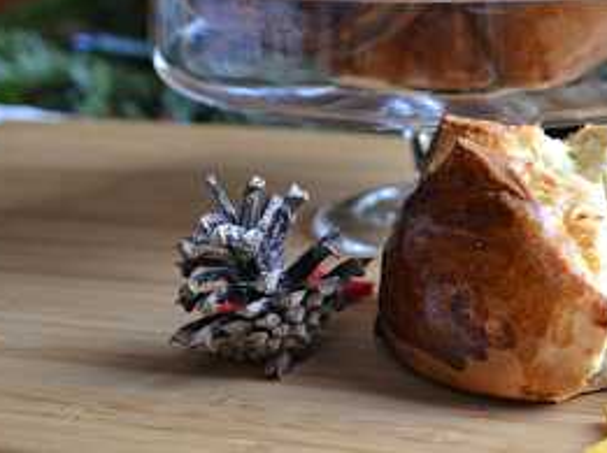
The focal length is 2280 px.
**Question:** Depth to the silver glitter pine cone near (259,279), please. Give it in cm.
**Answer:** Roughly 50.1 cm from the viewpoint.

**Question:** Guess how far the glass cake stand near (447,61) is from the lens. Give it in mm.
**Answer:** Roughly 562 mm.

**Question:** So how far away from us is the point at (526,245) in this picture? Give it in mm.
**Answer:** 467 mm.

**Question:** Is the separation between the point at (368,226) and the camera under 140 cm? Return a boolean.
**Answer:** True

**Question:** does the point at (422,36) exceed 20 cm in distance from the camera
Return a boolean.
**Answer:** True

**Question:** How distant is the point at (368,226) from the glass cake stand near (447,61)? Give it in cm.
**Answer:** Somewhere around 6.6 cm.

